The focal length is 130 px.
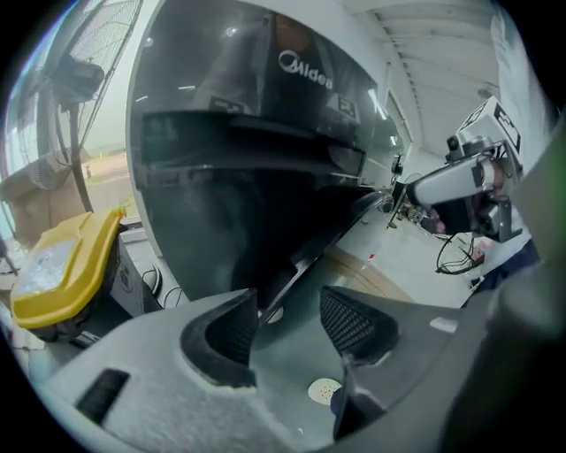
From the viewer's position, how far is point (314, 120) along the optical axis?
8.3 cm

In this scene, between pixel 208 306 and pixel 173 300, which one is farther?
pixel 173 300

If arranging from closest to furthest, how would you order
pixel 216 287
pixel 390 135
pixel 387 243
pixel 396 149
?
pixel 216 287
pixel 390 135
pixel 396 149
pixel 387 243

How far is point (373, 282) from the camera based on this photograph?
3.510 feet

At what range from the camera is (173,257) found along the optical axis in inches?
3.67

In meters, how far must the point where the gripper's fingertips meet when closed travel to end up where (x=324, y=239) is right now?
0.062

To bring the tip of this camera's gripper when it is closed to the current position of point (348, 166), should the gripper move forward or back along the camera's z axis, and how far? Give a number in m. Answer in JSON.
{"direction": "forward", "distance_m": 0.028}

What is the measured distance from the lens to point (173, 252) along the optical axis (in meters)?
0.091

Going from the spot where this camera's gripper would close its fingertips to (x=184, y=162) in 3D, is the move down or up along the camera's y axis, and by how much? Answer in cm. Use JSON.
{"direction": "up", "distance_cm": 8.9}

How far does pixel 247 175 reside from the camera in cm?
9.2

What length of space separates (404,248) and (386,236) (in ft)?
1.373

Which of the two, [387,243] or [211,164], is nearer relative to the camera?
[211,164]

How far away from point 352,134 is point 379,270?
1835 mm

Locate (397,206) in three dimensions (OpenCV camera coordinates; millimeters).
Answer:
(2053, -334, 2048)

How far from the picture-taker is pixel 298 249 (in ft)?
0.514

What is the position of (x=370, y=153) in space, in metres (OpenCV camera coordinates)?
(0.125, -0.106, 0.166)

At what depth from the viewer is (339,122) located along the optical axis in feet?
0.310

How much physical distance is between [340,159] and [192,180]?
0.435 ft

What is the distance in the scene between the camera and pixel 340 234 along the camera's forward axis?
0.142 meters

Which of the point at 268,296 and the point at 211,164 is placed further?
the point at 268,296

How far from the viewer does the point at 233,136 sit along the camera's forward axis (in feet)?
0.225

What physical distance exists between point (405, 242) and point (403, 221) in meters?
1.878

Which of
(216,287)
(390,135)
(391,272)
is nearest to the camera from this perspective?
(216,287)

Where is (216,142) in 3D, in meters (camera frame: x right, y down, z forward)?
(-0.041, -0.047, 0.065)

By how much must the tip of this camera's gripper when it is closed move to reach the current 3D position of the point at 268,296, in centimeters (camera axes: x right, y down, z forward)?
(-3.0, 3.2, 3.6)

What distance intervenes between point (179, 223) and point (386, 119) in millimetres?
310

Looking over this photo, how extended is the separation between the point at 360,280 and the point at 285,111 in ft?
4.306
